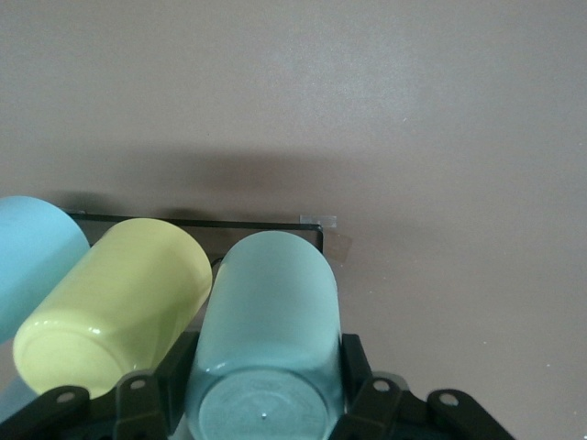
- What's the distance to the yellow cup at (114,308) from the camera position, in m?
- 0.156 m.
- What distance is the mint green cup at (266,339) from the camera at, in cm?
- 11.8 cm.
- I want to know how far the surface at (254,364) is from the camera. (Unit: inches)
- 4.4 in.
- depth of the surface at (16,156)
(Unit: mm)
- 283 mm.
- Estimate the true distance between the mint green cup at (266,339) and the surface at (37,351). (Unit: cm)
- 10.6 cm.
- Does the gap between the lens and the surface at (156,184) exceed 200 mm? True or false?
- True.
